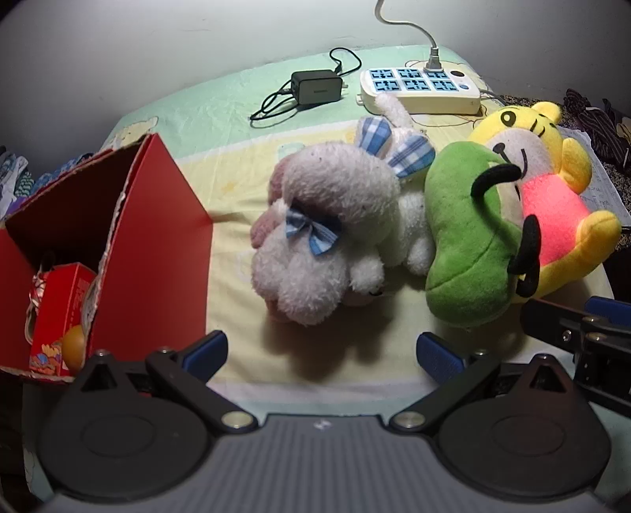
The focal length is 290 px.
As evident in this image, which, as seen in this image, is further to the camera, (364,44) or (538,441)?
(364,44)

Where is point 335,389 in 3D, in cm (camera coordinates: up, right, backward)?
(-9.7, 0.8, -21.0)

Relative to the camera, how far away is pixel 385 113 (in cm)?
24.6

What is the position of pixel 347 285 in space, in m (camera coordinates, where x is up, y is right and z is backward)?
(-0.015, 0.014, -0.185)

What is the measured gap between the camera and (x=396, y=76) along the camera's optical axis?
355 mm

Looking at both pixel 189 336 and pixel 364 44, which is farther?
pixel 364 44

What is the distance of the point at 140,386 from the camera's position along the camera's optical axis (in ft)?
0.264

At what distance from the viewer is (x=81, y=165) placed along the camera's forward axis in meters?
0.196

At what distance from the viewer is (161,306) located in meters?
0.184

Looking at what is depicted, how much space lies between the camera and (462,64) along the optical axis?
1.370 ft

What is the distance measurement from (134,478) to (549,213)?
26.5 centimetres

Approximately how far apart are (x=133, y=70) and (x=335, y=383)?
27.86 inches

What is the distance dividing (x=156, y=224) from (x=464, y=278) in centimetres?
21.0

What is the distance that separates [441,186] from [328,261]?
0.285ft

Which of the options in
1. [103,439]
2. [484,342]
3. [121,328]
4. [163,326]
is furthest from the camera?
[484,342]

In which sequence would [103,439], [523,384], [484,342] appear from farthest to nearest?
[484,342] > [523,384] > [103,439]

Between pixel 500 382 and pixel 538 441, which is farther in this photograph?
pixel 500 382

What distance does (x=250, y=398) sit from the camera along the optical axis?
21.2cm

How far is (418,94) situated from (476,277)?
0.295m

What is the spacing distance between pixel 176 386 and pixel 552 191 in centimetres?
26.6

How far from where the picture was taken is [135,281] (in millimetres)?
159

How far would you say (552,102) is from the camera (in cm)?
56.1

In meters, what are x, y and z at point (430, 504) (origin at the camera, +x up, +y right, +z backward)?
(-0.041, 0.018, -0.034)
